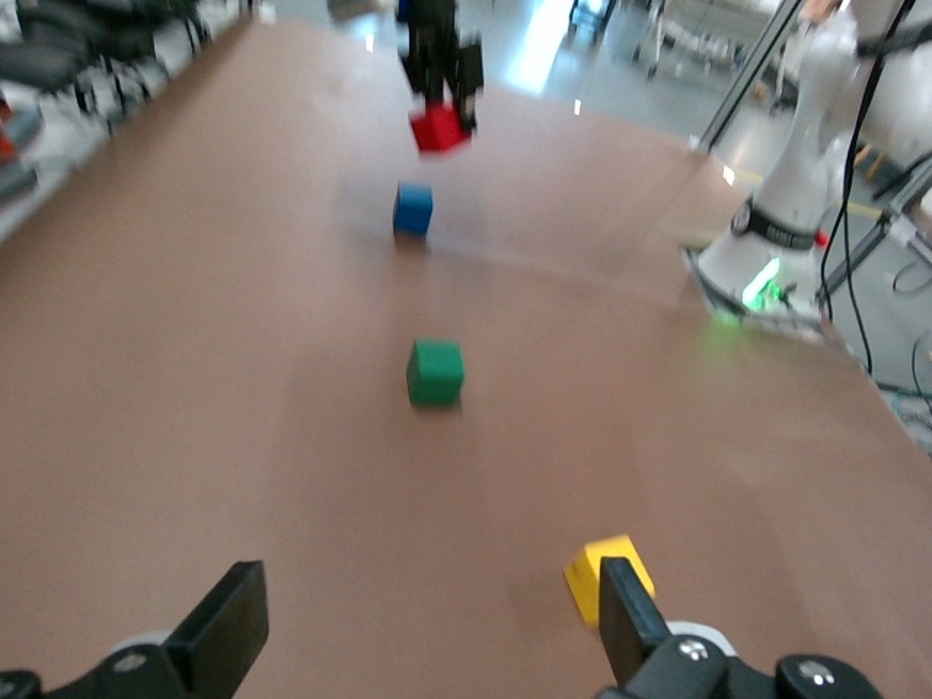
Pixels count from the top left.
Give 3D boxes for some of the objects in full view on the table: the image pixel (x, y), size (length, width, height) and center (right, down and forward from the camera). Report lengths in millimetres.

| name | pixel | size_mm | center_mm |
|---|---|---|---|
| green cube | [436, 369] | [52, 50, 51] | [-36, 27, 611] |

